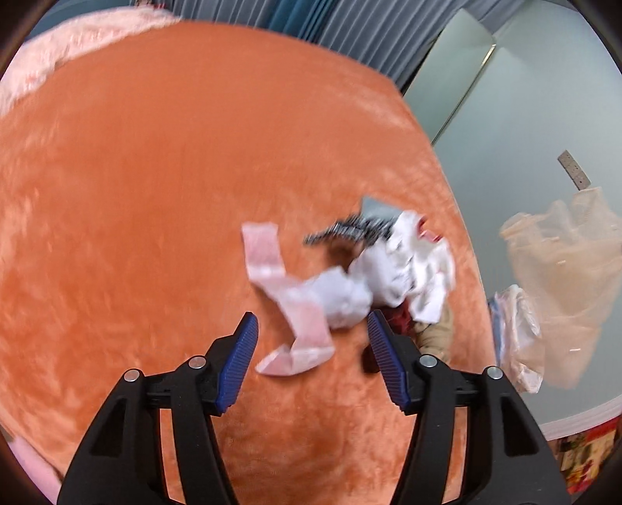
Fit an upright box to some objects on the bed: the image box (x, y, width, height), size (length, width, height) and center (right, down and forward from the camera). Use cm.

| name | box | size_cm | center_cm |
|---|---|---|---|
| pink ribbon | [242, 223, 93, 153] | [15.3, 5.5, 3.7] | [-2.7, 3.1, 21.2] |

